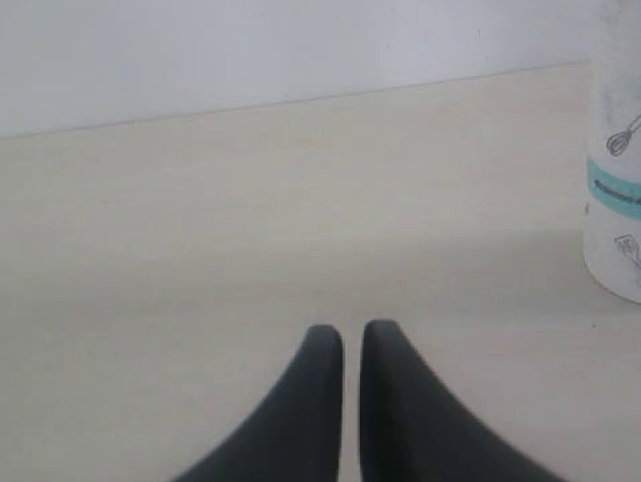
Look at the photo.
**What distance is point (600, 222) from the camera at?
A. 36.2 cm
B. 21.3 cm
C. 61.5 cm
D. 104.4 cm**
A. 36.2 cm

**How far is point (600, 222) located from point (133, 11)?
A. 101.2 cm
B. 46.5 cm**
B. 46.5 cm

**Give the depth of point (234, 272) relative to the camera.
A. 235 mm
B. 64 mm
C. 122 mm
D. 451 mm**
D. 451 mm

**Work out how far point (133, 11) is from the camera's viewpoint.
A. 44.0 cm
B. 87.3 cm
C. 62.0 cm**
C. 62.0 cm

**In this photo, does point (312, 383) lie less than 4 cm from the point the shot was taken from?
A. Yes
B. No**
B. No

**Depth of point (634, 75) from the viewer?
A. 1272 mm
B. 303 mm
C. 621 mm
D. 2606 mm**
B. 303 mm

